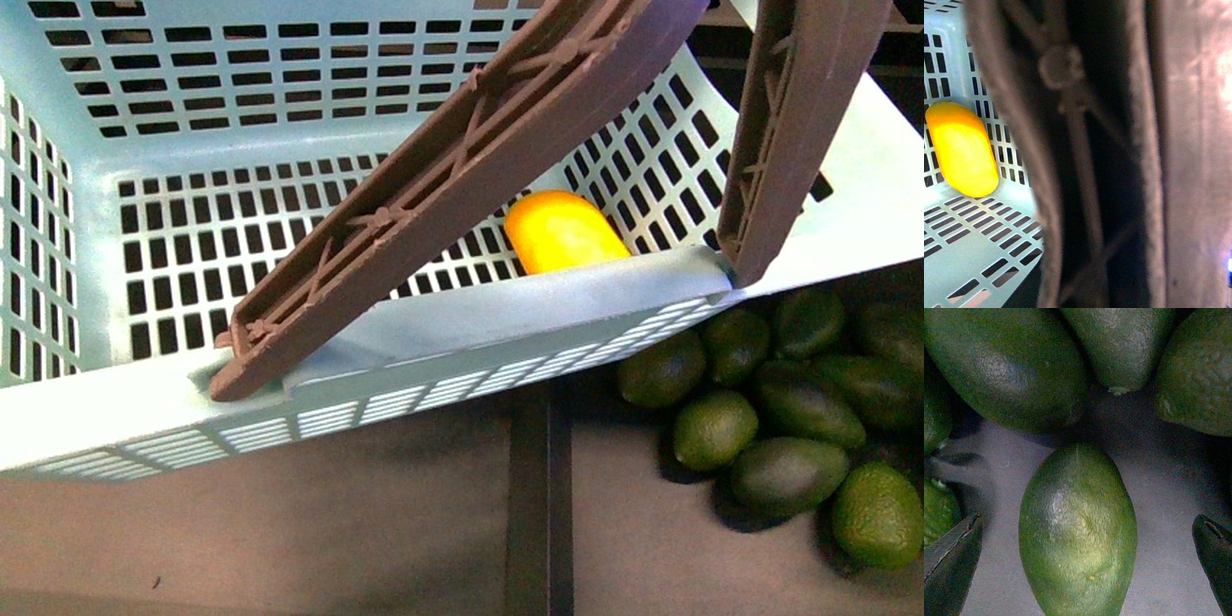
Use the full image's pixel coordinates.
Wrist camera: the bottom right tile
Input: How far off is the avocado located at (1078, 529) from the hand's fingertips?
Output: 6 mm
